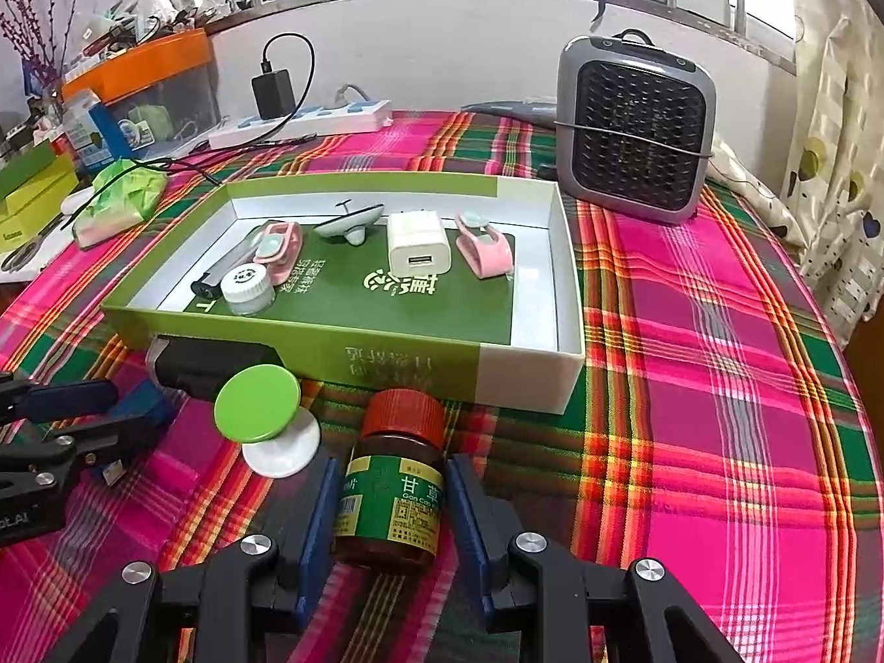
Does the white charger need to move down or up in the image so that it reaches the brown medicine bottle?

Down.

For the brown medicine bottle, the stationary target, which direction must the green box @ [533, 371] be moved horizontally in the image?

Left.

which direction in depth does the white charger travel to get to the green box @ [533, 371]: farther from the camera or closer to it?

Closer.

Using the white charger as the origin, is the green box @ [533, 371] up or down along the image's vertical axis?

Down.

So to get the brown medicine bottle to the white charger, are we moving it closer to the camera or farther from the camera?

Farther.

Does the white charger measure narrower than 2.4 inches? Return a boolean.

True

